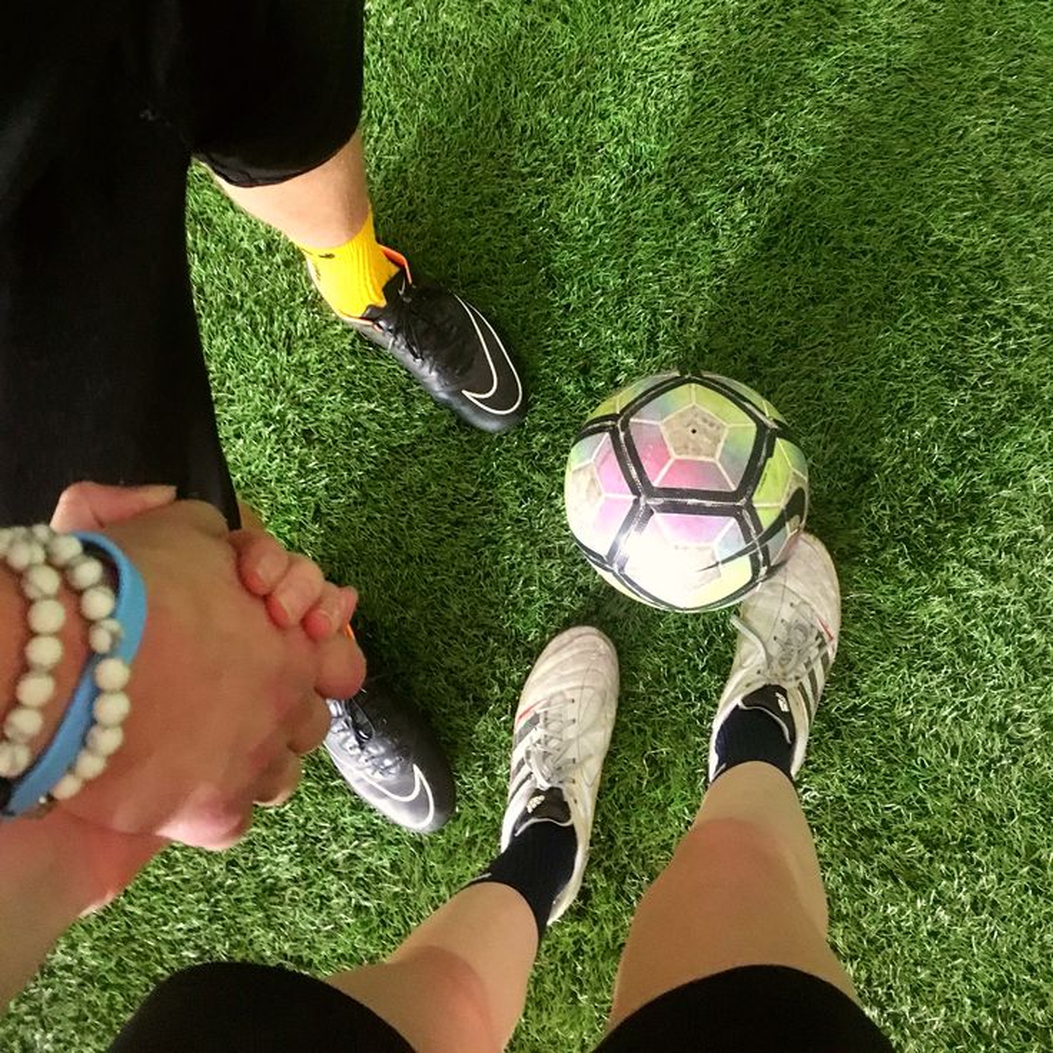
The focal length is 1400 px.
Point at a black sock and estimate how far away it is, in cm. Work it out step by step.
Pixel: (537, 863)
Edges: (538, 937), (561, 793)
Apparent size = sqrt((561 - 538)^2 + (937 - 793)^2) = 146 px
Real size: about 13.2 cm
Distance = focal length * real size / apparent size = 1400 * 13.2 / 146 = 126.6 cm
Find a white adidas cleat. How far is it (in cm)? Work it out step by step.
Pixel: (564, 743)
Edges: (550, 923), (581, 625)
Apparent size = sqrt((581 - 550)^2 + (923 - 625)^2) = 300 px
Real size: about 28.3 cm
Distance = focal length * real size / apparent size = 1400 * 28.3 / 300 = 132.1 cm
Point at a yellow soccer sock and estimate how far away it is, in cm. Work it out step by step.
Pixel: (351, 272)
Edges: (329, 305), (372, 213)
Apparent size = sqrt((372 - 329)^2 + (305 - 213)^2) = 102 px
Real size: about 9.5 cm
Distance = focal length * real size / apparent size = 1400 * 9.5 / 102 = 130.4 cm
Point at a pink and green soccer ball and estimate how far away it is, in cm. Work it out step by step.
Pixel: (687, 491)
Edges: (567, 482), (807, 500)
Apparent size = sqrt((807 - 567)^2 + (500 - 482)^2) = 241 px
Real size: about 20.6 cm
Distance = focal length * real size / apparent size = 1400 * 20.6 / 241 = 119.7 cm
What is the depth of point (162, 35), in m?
0.863
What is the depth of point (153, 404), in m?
0.933
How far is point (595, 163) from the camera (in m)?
1.418
